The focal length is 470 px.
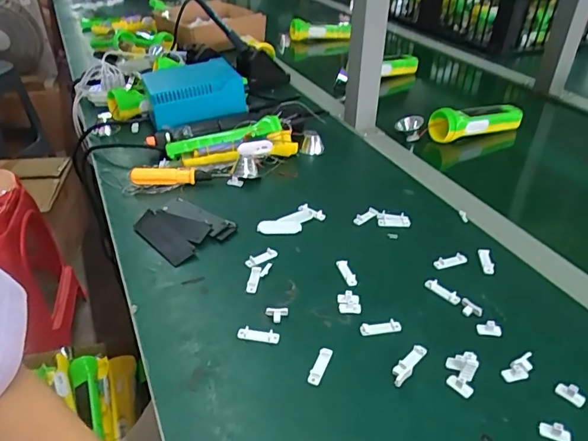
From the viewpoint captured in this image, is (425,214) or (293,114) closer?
(425,214)

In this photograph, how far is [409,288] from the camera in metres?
0.483

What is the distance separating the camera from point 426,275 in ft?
1.640

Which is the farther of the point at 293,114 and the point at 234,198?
the point at 293,114

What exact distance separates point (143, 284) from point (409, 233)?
1.014 ft

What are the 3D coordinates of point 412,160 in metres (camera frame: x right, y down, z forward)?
(0.184, -0.092, 0.734)

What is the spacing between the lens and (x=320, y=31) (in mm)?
1292

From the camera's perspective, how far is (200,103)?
733 mm

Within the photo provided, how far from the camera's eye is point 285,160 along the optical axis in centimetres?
70.0

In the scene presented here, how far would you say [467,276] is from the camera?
1.647 feet

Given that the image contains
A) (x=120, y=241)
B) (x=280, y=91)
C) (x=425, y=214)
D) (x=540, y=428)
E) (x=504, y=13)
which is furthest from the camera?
(x=504, y=13)

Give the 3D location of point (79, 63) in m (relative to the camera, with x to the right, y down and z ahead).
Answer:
(-0.527, -0.385, 1.166)

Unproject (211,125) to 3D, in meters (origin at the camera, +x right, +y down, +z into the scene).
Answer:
(-0.124, -0.142, 0.711)

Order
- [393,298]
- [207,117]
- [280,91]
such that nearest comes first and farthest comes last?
[393,298] → [207,117] → [280,91]

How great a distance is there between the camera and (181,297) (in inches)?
18.58

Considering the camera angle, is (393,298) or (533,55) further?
(533,55)

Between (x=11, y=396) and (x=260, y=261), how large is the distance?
0.886 feet

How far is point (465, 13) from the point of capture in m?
1.499

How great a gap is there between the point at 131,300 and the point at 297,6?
1.600 m

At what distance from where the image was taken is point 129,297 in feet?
1.533

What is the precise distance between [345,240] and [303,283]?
90 mm

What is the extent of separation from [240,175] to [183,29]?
1.716 ft

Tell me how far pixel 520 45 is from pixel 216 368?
1333mm
